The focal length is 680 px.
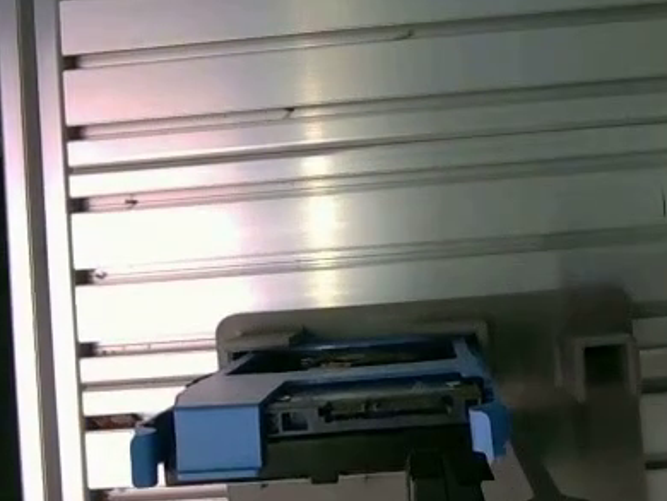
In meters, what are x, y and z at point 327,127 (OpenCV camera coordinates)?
(-0.003, -0.068, 0.372)

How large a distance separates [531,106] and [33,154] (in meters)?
0.277

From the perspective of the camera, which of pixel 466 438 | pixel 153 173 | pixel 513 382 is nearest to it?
pixel 466 438

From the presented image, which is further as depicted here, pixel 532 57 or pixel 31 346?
pixel 31 346

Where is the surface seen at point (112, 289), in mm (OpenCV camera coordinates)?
(-121, 21, 388)

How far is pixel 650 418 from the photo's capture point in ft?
1.138

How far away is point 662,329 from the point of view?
347mm

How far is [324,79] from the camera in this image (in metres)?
0.372

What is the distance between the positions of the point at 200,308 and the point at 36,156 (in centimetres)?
12.7

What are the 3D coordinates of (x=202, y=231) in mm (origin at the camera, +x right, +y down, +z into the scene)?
(-71, -11, 381)

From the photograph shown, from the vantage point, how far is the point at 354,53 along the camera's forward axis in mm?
369

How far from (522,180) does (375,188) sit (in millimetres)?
79

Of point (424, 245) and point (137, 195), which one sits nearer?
point (424, 245)

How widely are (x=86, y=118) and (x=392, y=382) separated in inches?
9.77

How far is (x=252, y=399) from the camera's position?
21.9cm

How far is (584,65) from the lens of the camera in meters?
0.352

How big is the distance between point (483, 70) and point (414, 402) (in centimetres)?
21.4

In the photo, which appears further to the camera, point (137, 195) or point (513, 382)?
point (137, 195)

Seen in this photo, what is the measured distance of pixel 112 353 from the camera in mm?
392

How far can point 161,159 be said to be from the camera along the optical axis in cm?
38.5

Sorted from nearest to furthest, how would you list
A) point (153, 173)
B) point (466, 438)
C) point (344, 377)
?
point (466, 438) < point (344, 377) < point (153, 173)

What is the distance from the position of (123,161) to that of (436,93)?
178 millimetres

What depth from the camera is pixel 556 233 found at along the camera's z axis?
0.354 meters
